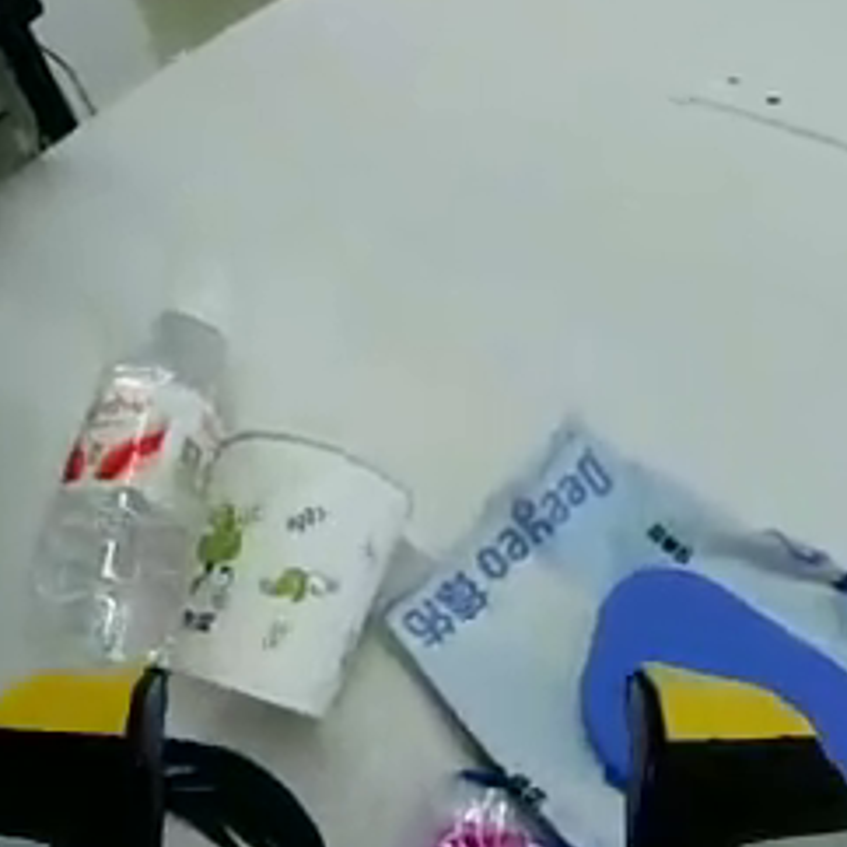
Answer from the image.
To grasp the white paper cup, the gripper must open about 5.5 centimetres.
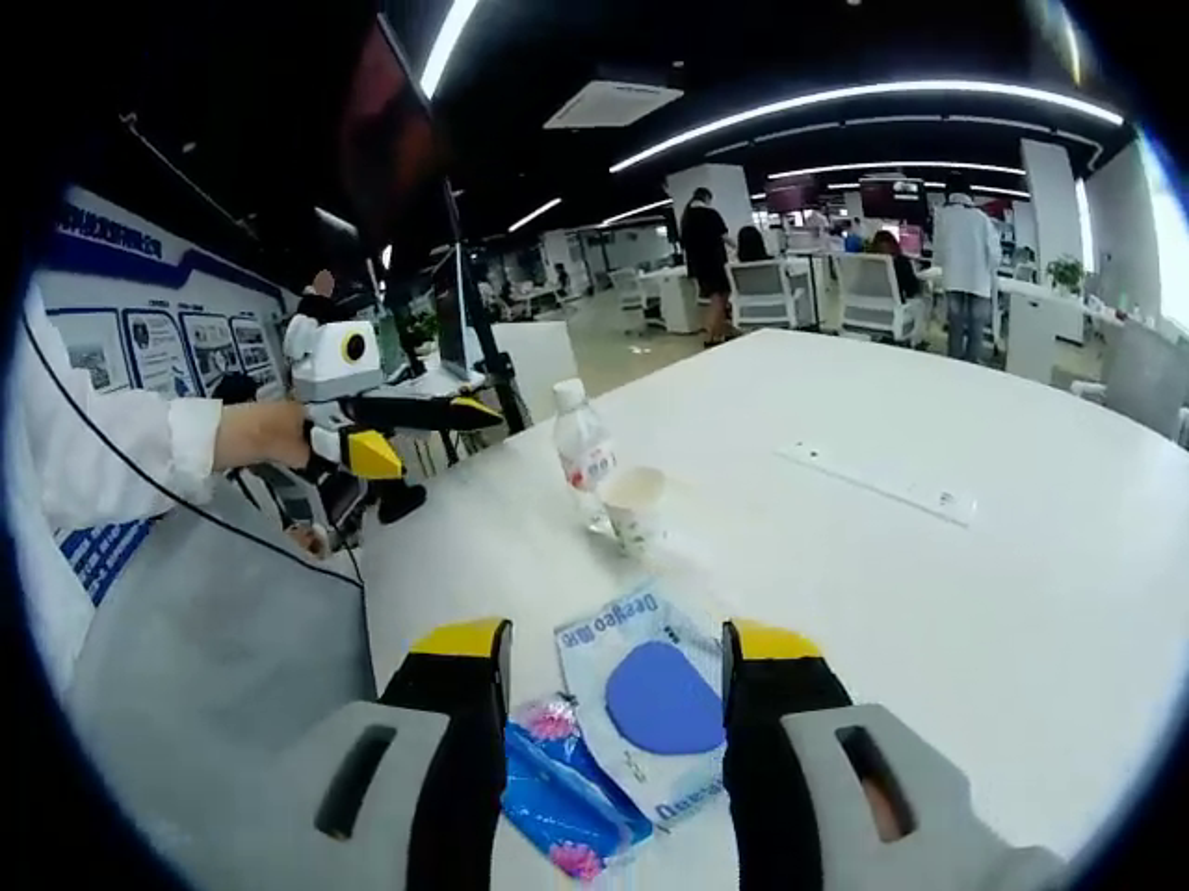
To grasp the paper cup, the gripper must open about 4.8 centimetres.
